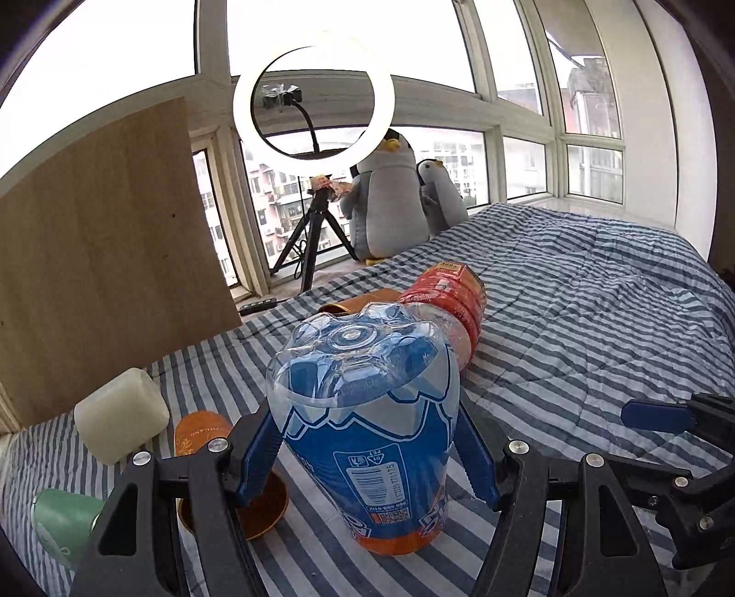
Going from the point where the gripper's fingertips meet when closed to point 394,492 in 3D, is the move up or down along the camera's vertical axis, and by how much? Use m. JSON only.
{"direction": "down", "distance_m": 0.022}

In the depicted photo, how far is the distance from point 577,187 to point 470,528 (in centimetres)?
182.9

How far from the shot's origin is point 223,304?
40.4 centimetres

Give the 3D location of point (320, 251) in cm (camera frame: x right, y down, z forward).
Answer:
(-10.9, -13.9, 61.7)

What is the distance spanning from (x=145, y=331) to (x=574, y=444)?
531mm

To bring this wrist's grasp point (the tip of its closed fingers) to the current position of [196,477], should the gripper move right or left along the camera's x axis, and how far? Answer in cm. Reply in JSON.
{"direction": "left", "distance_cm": 4.6}

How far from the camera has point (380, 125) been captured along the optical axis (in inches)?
14.05

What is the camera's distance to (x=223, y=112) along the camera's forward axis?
34.4 cm

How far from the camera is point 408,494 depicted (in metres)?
0.080

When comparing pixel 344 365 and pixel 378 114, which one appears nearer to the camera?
pixel 344 365

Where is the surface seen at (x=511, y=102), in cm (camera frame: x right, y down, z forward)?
(57.1, -85.1, 79.3)

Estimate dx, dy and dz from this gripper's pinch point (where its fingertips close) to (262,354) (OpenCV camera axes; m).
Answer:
(-0.128, 0.015, 0.191)

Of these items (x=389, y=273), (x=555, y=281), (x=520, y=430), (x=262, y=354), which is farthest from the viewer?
(x=389, y=273)

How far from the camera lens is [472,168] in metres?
0.866

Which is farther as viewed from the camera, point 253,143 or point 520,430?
point 253,143

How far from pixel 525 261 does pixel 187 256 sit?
1.809ft

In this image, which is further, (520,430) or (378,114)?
(378,114)

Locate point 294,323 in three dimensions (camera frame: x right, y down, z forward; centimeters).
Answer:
(-10.2, 1.4, 37.9)

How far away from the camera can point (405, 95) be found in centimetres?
53.4

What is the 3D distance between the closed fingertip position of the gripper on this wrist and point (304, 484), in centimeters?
10.7

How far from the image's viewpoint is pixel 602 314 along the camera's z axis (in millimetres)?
280

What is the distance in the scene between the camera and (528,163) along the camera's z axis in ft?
3.596

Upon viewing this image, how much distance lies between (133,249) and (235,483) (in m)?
0.415

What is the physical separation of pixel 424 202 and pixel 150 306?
60.1 cm

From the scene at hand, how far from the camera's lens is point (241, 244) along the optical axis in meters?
0.477

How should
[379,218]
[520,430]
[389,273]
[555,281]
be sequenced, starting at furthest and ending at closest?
[379,218], [389,273], [555,281], [520,430]

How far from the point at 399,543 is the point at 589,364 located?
242mm
